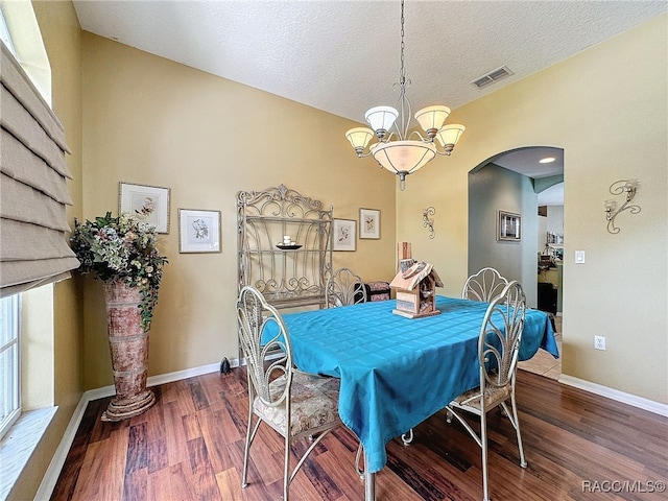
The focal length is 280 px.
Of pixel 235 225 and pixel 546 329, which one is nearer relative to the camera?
pixel 546 329

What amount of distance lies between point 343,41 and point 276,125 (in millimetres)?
1188

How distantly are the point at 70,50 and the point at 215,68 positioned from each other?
3.67ft

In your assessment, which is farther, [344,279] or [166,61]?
[344,279]

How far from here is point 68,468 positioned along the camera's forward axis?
1.58 metres

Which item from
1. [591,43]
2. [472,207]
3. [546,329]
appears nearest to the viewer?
[546,329]

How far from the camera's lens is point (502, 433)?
186 centimetres

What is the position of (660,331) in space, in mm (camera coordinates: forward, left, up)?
(2139, -2467, -612)

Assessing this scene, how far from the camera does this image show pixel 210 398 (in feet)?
7.72

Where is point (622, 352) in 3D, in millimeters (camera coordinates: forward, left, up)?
(2303, -2350, -829)

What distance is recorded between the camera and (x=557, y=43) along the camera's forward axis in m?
2.40

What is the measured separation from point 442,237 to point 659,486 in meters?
2.68

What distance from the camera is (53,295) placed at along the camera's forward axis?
1584 mm

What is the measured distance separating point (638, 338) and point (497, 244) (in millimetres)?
2246

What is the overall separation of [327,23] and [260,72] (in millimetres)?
920

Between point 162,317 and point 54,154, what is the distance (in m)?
1.69

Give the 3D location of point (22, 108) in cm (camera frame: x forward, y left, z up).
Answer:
(103, 113, 52)

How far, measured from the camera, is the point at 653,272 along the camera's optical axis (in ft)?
7.09

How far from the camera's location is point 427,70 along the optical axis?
2.76 meters

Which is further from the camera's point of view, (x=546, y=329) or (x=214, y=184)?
(x=214, y=184)

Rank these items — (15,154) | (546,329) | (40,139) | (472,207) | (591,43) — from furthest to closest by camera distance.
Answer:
(472,207), (591,43), (546,329), (40,139), (15,154)

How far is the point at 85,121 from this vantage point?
2295 mm

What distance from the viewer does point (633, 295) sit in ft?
7.39
